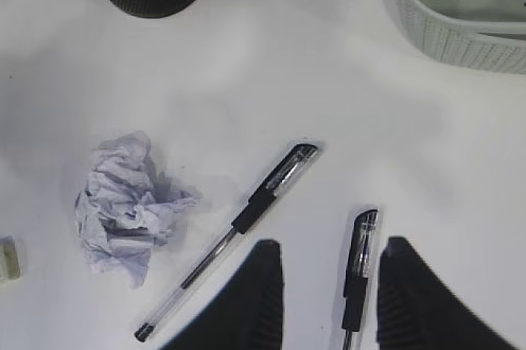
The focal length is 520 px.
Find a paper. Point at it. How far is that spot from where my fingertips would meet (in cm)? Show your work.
Where the fingertips would meet: pixel (326, 254), depth ≈ 12.1 cm
Paper: pixel (122, 216), depth ≈ 28.3 cm
Ahead = object depth - fingertip depth = 28.3 - 12.1 = 16.2 cm
Right of the fingertips ≈ -11.1 cm
Down from the fingertips ≈ 1.4 cm
Distance = √(ahead² + right² + down²) = √(16.2² + (-11.1)² + 1.4²) = 19.7 cm
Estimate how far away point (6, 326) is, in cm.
31.6
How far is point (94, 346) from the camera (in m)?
0.309
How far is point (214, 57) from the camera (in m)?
0.337
